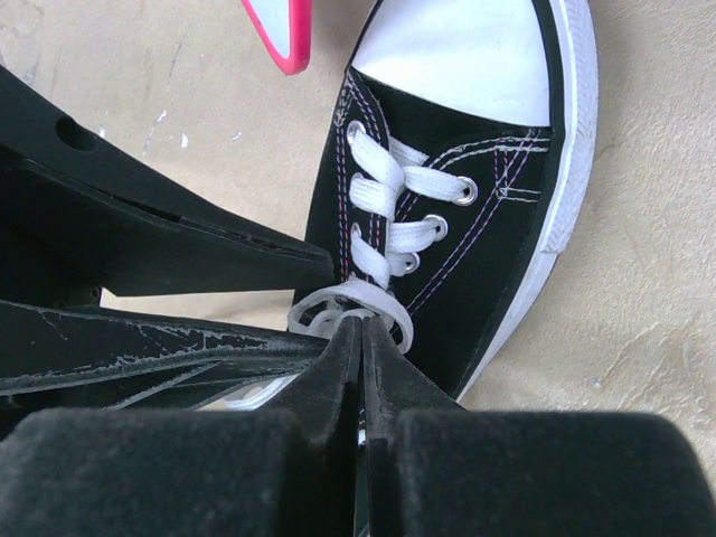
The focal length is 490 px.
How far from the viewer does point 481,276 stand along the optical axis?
15.9 cm

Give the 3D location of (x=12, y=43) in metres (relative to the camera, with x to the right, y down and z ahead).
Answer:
(-0.229, -0.150, 0.326)

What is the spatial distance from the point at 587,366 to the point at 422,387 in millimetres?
106

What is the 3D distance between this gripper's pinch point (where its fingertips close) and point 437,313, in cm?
3.3

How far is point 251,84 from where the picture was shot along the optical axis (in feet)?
0.75

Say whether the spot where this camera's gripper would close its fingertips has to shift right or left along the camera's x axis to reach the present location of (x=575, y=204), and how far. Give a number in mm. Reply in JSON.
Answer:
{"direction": "right", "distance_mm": 67}

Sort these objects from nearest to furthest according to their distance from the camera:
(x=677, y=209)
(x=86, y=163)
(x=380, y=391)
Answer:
(x=380, y=391) → (x=86, y=163) → (x=677, y=209)

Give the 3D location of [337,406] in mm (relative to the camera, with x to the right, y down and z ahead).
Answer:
(-3, 23, 80)

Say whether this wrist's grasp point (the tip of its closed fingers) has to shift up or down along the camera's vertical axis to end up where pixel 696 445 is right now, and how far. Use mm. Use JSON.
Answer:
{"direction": "down", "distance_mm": 41}

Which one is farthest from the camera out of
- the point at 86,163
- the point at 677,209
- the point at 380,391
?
the point at 677,209

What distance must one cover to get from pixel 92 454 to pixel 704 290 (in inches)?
6.78

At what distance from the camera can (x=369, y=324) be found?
0.14 m

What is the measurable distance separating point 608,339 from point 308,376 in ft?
0.39

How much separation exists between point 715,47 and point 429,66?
0.09 meters

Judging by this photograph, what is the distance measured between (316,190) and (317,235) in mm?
17

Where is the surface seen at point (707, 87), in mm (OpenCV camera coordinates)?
(105, -54, 143)

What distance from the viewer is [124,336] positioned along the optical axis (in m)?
0.11

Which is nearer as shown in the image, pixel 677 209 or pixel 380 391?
pixel 380 391

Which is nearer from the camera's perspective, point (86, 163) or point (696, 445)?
point (86, 163)

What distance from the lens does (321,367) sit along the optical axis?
3.96 inches

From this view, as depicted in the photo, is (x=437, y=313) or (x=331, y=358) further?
(x=437, y=313)

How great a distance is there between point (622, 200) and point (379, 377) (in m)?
0.11

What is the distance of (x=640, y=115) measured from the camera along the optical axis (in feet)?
0.50

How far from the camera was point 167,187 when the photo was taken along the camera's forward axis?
0.13 m

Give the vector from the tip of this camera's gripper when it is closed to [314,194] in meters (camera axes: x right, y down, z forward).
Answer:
(-0.017, -0.046, 0.035)

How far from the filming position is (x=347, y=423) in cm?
7.5

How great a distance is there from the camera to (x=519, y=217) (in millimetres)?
149
